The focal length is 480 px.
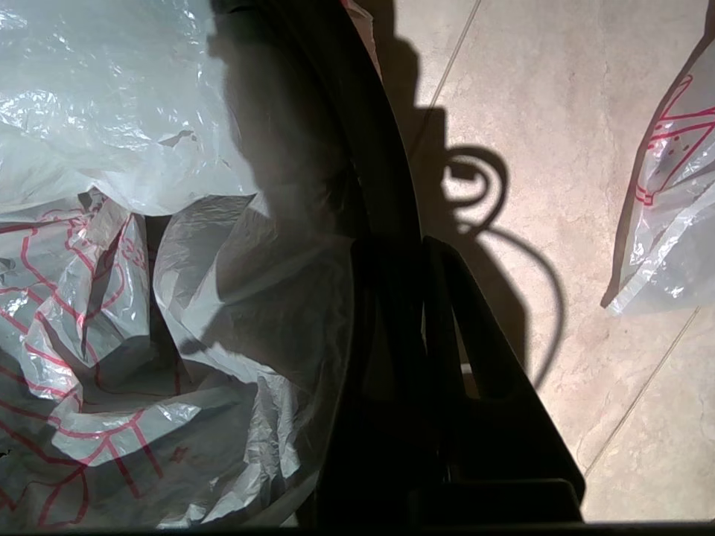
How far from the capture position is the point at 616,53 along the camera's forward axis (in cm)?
37.0

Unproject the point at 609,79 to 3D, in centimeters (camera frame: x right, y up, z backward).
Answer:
(20.3, 15.2, -37.5)

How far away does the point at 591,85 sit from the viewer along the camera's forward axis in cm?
37.7

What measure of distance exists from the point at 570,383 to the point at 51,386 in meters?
0.42

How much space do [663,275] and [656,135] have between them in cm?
11.3

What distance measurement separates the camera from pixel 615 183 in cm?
39.8

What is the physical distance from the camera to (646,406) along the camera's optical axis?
0.46 meters

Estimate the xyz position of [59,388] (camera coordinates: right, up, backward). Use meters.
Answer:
(-0.123, -0.050, -0.201)

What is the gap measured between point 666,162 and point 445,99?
18.3 cm

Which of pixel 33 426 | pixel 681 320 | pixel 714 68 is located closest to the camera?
pixel 33 426

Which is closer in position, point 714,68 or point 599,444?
point 714,68

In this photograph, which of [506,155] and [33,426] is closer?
[33,426]

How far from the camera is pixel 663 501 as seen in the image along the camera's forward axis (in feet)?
1.62

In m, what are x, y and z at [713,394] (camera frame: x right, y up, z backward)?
(0.353, -0.125, -0.455)

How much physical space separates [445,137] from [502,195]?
70 millimetres

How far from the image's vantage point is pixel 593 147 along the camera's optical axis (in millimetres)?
390

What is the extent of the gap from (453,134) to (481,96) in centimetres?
3.7

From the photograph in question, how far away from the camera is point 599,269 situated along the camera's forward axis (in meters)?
0.42

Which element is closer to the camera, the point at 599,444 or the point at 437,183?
the point at 437,183

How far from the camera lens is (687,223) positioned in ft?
1.20

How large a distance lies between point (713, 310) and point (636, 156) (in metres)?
0.17

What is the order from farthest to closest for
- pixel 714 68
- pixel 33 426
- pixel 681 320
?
pixel 681 320 → pixel 714 68 → pixel 33 426

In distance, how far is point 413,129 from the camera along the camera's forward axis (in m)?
0.39
